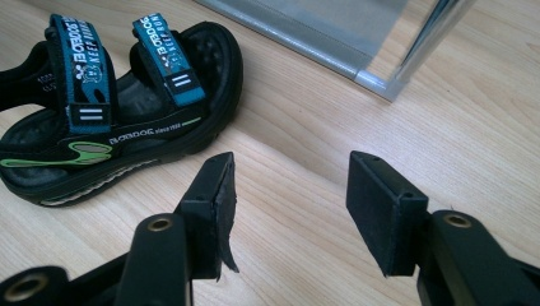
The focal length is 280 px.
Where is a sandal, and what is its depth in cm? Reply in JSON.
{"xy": [113, 126], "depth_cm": 16.1}
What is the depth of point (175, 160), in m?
0.21
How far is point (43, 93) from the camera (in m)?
0.18
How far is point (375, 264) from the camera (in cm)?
18.9
